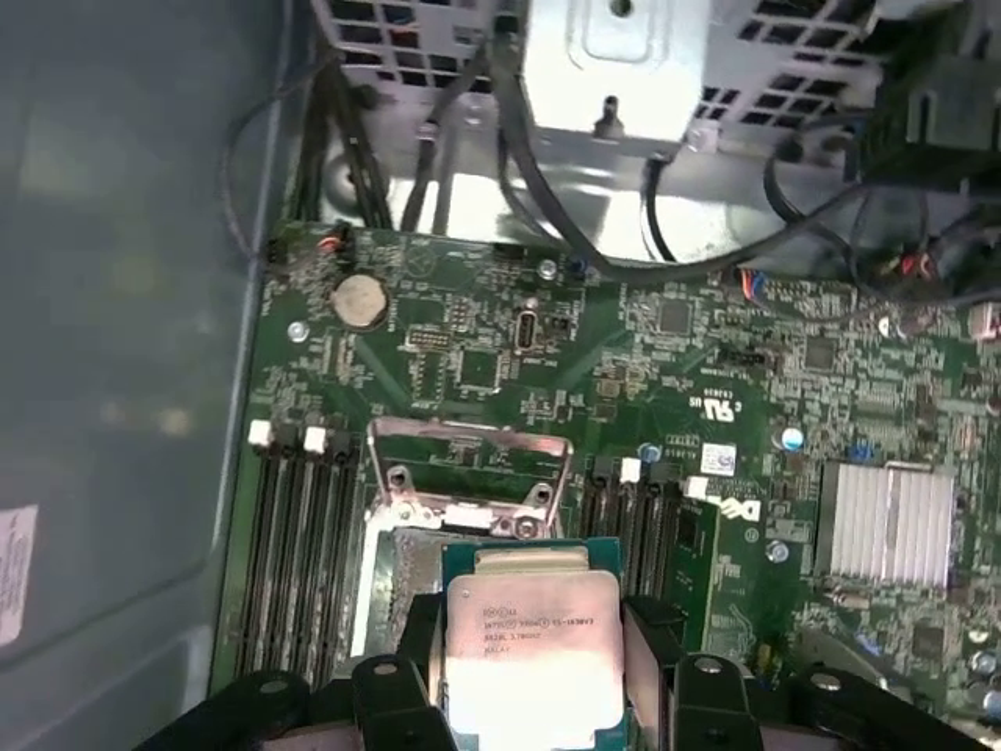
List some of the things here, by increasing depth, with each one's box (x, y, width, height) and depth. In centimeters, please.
1. black cable: [490, 36, 376, 250]; 17.6 cm
2. black cable: [219, 53, 114, 221]; 20.9 cm
3. black memory slot: [648, 463, 32, 135]; 22.6 cm
4. silver heatsink: [816, 463, 138, 124]; 23.0 cm
5. black cable: [400, 45, 88, 187]; 23.1 cm
6. black memory slot: [638, 485, 27, 111]; 23.5 cm
7. black memory slot: [582, 457, 36, 80]; 23.6 cm
8. black memory slot: [263, 455, 42, 215]; 23.6 cm
9. black memory slot: [616, 482, 25, 113]; 23.6 cm
10. black memory slot: [319, 443, 39, 239]; 23.6 cm
11. black memory slot: [291, 463, 41, 219]; 23.7 cm
12. black memory slot: [238, 455, 44, 221]; 23.8 cm
13. green motherboard: [213, 224, 788, 493]; 23.9 cm
14. black cable: [641, 153, 36, 110]; 25.3 cm

